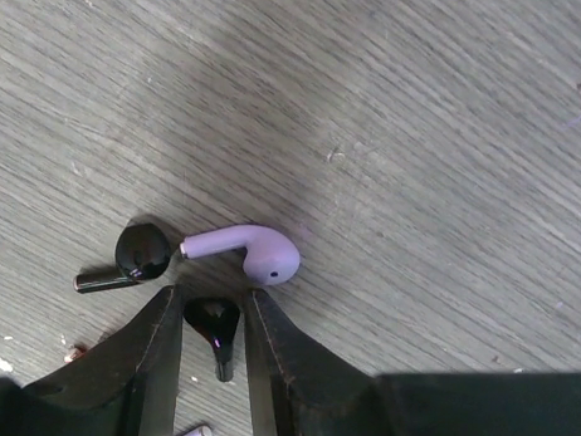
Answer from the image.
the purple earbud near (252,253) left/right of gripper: Right.
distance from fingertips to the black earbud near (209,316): 0.6 cm.
